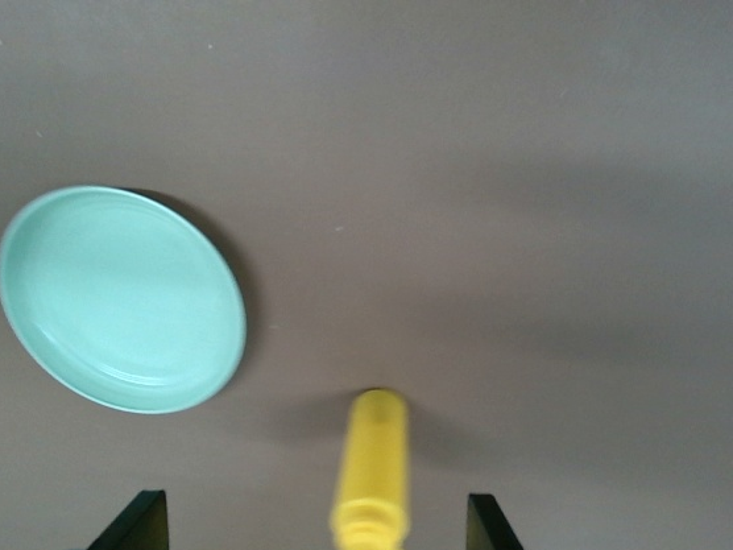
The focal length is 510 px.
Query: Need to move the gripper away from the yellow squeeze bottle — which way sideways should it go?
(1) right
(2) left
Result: 2
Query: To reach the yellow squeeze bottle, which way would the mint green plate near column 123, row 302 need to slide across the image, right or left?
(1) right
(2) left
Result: 1
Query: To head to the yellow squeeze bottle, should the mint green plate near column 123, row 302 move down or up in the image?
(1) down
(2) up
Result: 1
